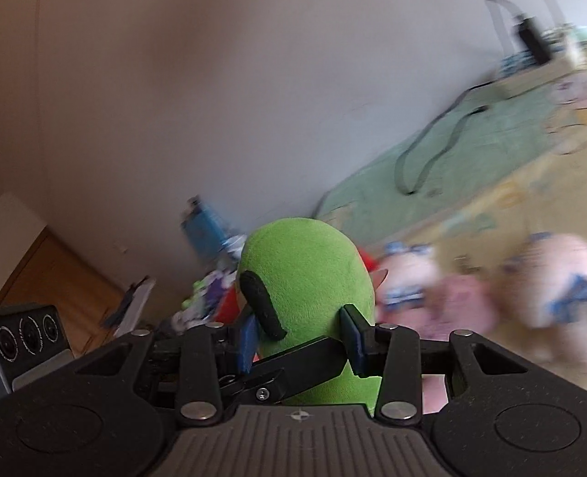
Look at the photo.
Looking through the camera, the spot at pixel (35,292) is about 87.6 inches away.
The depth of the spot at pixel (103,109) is 40.1 inches.
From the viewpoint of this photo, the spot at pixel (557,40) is 13.3 inches away.
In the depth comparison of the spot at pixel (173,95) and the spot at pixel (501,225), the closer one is the spot at pixel (501,225).
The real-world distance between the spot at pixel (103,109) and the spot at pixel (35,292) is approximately 82.9 inches.
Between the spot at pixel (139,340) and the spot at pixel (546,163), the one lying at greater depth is the spot at pixel (546,163).
